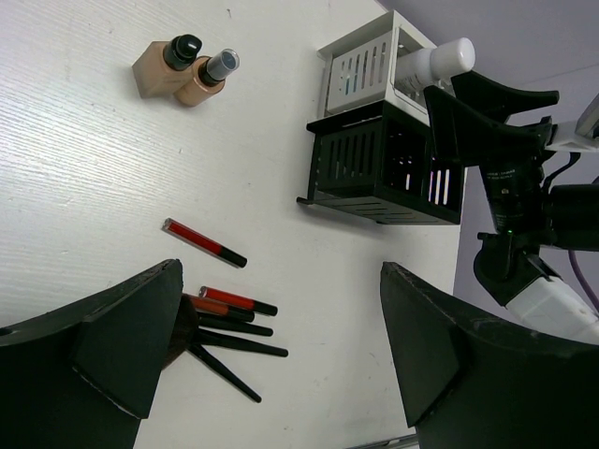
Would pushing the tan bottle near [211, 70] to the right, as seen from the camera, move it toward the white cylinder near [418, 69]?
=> Yes.
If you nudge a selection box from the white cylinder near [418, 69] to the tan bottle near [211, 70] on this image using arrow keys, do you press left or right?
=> Left.
